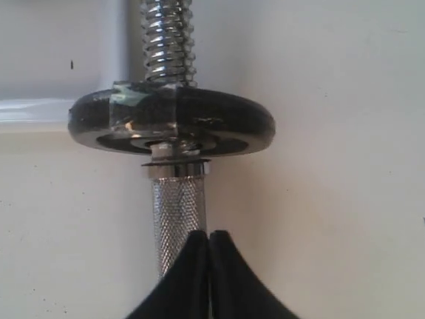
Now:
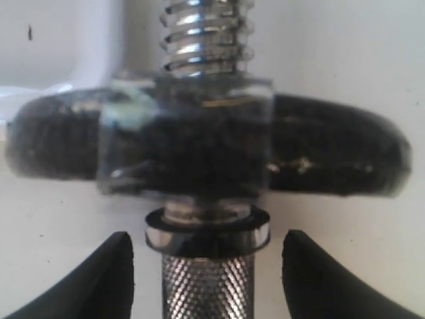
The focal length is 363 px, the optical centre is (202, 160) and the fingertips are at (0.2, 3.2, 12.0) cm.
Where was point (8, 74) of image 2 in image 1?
[58, 90]
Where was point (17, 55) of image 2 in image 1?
[64, 78]
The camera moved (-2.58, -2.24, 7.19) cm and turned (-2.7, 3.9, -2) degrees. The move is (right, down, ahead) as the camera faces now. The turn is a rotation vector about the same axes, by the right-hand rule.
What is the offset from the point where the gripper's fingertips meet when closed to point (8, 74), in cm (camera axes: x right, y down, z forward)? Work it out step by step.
Same point in image 1: (58, 90)
Lens distortion: small
With the camera's turn undone = (58, 90) rotated by (2.7, -3.9, 2) degrees = (30, 64)
Disparity in x = 30 - 8 = 22 px
Pixels from centre = 30 - 202 = -172 px
Depth = (focal length × move right - pixels from centre × move ahead) / disparity = (363 × (-2.58) - (-172) × 7.19) / 22 = (-936.54 - (-1236.68)) / 22 = 300.14 / 22 = 13.6 cm
Right of the camera = (x - centre x) × depth / focal length = (8 - 202) × 13.6 / 363 = -7.3 cm
Down from the camera = (y - centre y) × depth / focal length = (74 - 160) × 13.6 / 363 = -3.2 cm
From the fingertips = (right, down, depth) - fingertips = (-7.3, -3.2, 13.6) - (0.2, 3.2, 12.0) = (-7.5, -6.4, 1.6) cm
Would the fingertips close on that exact spot? no
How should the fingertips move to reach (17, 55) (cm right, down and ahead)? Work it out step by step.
Same point in image 1: (64, 78)
Lens distortion: small
With the camera's turn undone = (64, 78) rotated by (2.7, -3.9, 2) degrees = (36, 52)
Disparity in x = 36 - 17 = 19 px
Pixels from centre = 36 - 202 = -166 px
Depth = (focal length × move right - pixels from centre × move ahead) / disparity = (363 × (-2.58) - (-166) × 7.19) / 19 = (-936.54 - (-1193.54)) / 19 = 257 / 19 = 13.5 cm
Right of the camera = (x - centre x) × depth / focal length = (17 - 202) × 13.5 / 363 = -6.9 cm
Down from the camera = (y - centre y) × depth / focal length = (55 - 160) × 13.5 / 363 = -3.9 cm
From the fingertips = (right, down, depth) - fingertips = (-6.9, -3.9, 13.5) - (0.2, 3.2, 12.0) = (-7.1, -7.1, 1.5) cm
Would the fingertips close on that exact spot? no
